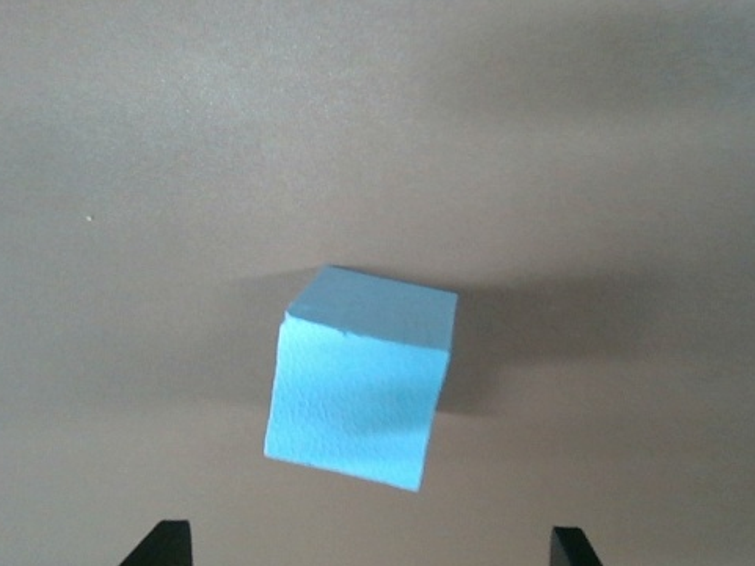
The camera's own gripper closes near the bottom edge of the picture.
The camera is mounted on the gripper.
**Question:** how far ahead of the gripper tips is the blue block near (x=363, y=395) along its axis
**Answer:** 5.2 centimeters

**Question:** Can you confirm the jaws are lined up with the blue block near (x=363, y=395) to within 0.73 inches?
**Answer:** no

